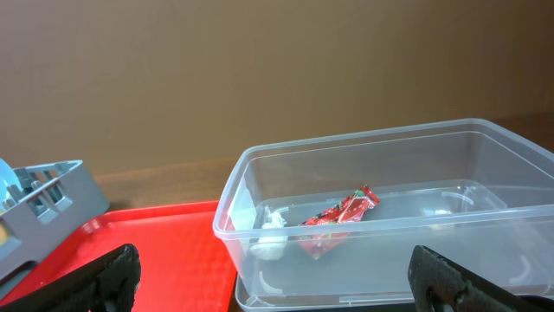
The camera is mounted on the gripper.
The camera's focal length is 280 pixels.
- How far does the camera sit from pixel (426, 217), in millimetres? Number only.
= 223
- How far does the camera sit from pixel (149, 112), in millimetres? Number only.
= 612
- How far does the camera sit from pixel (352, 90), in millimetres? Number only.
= 564
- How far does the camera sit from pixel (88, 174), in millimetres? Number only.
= 502
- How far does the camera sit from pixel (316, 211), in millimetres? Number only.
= 409
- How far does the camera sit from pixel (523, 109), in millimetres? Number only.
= 560
